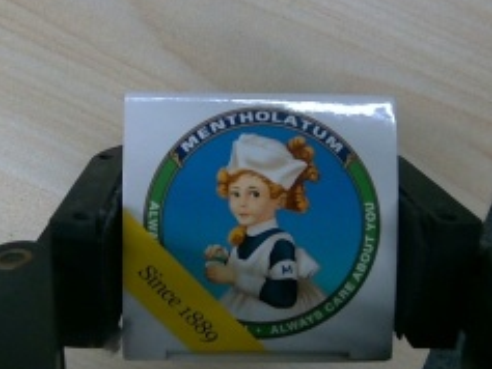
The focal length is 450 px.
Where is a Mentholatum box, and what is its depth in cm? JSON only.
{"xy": [262, 171], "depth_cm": 7.7}
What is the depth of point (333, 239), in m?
0.08
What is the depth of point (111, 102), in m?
0.14
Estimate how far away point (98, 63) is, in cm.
13.5
